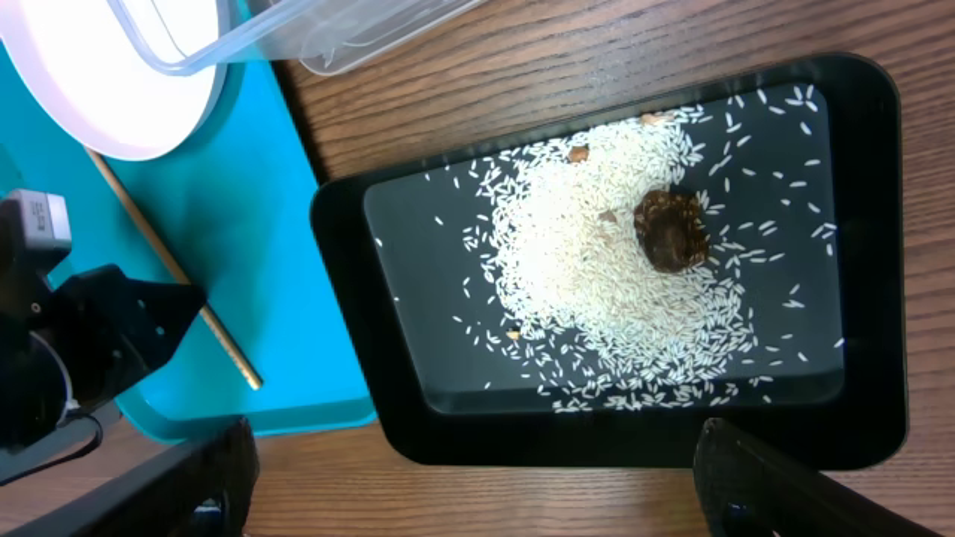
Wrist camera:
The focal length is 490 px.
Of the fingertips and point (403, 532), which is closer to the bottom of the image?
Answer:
point (403, 532)
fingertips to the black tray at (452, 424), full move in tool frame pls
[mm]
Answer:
15 millimetres left; 166 millimetres down; 186 millimetres forward
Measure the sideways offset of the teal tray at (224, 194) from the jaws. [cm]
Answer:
18 centimetres left
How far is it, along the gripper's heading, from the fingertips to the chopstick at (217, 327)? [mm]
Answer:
254 millimetres
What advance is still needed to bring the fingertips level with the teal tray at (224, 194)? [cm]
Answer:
26 centimetres
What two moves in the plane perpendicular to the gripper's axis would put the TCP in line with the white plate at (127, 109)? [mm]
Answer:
244 millimetres left; 32 millimetres up
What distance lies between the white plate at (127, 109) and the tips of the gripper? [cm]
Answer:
37 centimetres
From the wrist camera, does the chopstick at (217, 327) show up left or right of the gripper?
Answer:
left
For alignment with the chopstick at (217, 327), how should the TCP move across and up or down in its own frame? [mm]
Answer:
204 millimetres left; 131 millimetres down
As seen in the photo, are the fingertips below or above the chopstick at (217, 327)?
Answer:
below
